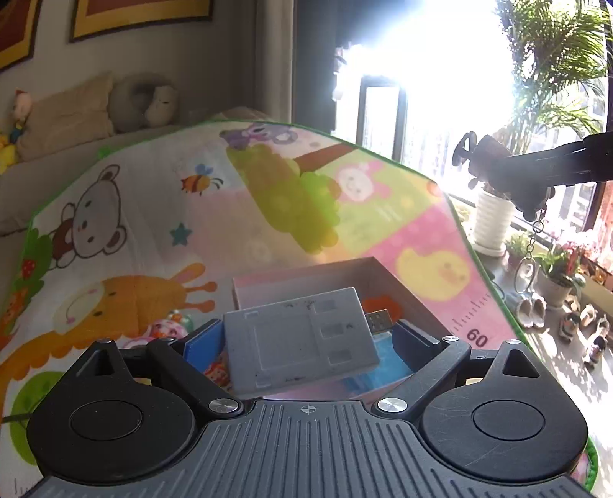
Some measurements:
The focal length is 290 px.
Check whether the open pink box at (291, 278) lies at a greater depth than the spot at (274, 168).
No.

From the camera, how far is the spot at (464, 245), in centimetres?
47.3 cm, roughly.

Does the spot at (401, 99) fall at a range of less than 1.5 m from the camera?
No.

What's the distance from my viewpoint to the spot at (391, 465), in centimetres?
Looks like 4.2 cm.

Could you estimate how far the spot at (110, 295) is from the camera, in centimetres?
The camera is 40.2 cm from the spot at (110, 295).

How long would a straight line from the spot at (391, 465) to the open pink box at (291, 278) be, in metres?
0.329 m

